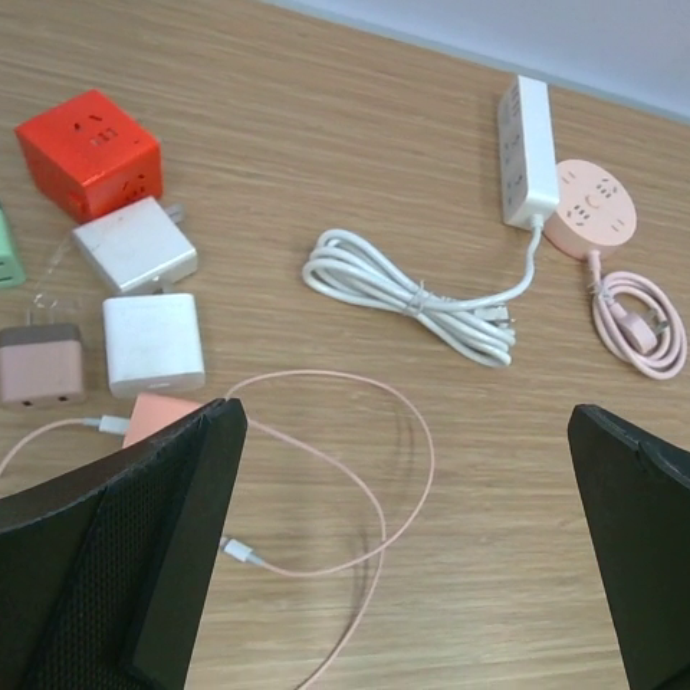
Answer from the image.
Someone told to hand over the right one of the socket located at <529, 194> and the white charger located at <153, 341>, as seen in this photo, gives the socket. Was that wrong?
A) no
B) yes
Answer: A) no
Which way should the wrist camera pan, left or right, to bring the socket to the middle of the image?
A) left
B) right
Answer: B) right
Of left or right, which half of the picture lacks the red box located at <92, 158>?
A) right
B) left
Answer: A) right
